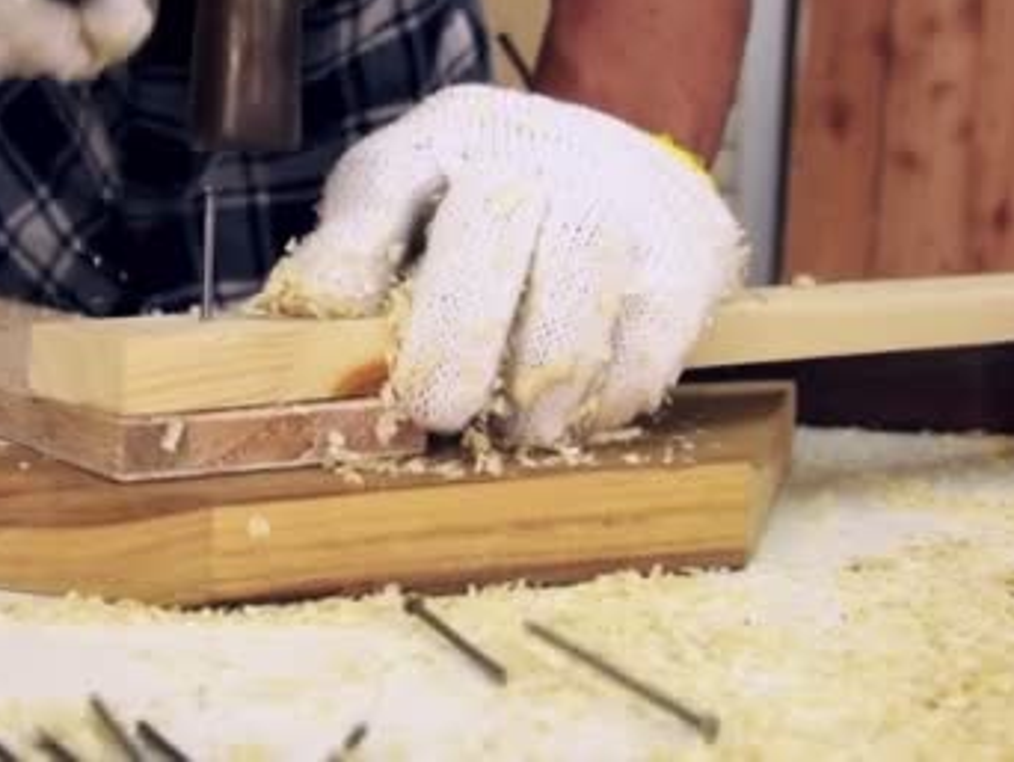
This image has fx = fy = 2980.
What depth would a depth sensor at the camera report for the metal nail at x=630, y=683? 92.4 centimeters
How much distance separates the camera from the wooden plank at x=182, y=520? 99.8 centimeters
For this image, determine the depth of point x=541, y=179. 108.9 centimeters
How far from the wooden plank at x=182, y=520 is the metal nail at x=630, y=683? 16.4 centimeters
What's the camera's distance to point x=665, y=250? 110.0 centimeters
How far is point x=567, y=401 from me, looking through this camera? 108.5 centimeters
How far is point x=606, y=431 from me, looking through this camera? 112.2 centimeters
